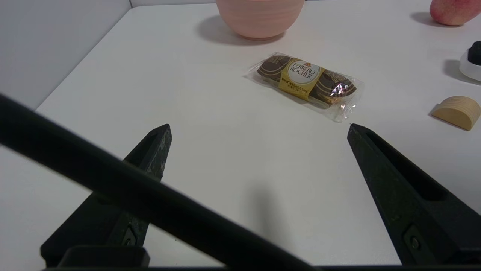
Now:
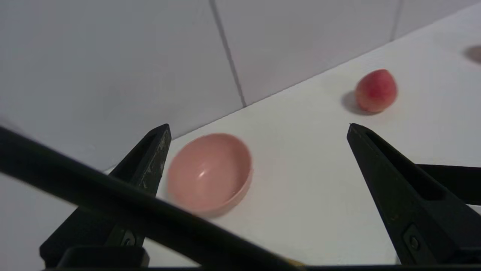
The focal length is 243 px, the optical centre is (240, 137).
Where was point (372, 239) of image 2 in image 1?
[413, 90]
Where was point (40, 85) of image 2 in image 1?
out of view
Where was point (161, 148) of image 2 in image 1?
on the gripper
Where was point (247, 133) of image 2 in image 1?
[301, 12]
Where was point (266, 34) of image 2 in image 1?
out of view
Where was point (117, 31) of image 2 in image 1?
out of view
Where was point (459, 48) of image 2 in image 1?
out of view
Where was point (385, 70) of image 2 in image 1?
out of view
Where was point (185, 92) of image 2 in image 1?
out of view
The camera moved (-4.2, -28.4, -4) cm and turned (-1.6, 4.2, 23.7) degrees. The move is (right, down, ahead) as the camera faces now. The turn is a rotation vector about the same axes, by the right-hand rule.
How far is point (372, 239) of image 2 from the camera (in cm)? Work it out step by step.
In image 1: (413, 90)
Lens distortion: small
With the camera's turn undone = (413, 90) rotated by (1.6, -4.2, -23.7) degrees = (356, 25)
Parallax in y = 25 − 239 = -214 px
Pixels from centre = 25 − 137 = -112 px
Depth = (focal length × move down − pixels from centre × move ahead) ÷ parallax = (243 × (-28.4) − (-112) × (-4)) ÷ (-214) = (-6901.2 − 448) ÷ (-214) = -7349.2 ÷ (-214) = 34.3 cm
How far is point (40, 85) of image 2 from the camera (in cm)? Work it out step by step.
In image 1: out of view, so can't triangulate
Depth ≈ 39.2 cm
